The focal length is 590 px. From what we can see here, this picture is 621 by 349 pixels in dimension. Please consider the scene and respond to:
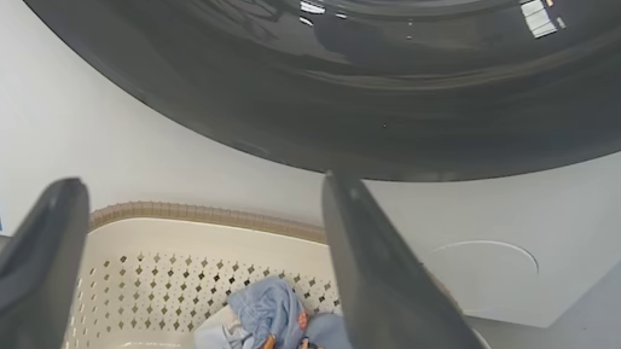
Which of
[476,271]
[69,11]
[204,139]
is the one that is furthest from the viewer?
[476,271]

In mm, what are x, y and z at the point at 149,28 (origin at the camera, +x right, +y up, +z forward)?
(-88, 80, 318)

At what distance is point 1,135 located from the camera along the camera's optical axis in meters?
0.407

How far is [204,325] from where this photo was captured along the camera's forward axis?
1.537 feet

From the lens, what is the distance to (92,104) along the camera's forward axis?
38.7 centimetres

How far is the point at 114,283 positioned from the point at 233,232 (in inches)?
3.88

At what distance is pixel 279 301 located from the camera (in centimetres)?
46.0

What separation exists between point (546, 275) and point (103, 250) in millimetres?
357

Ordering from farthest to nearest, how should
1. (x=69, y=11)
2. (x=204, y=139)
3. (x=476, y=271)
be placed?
(x=476, y=271), (x=204, y=139), (x=69, y=11)

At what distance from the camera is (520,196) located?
0.469 m

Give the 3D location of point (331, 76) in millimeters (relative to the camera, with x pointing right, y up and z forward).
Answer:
(12, 56, 349)

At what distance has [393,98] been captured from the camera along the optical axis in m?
0.357

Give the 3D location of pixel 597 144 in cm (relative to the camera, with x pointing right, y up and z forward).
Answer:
(16.2, 1.9, 37.1)

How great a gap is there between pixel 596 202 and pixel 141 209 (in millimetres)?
328

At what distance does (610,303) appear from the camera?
0.674m

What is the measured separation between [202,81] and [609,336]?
0.500m

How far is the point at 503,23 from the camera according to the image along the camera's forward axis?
0.345 meters

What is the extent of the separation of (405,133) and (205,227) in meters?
0.165

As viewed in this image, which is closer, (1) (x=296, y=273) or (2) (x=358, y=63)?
(2) (x=358, y=63)

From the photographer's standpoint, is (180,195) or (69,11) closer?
(69,11)

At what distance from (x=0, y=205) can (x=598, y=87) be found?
0.426m

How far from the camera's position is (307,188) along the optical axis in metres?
0.458
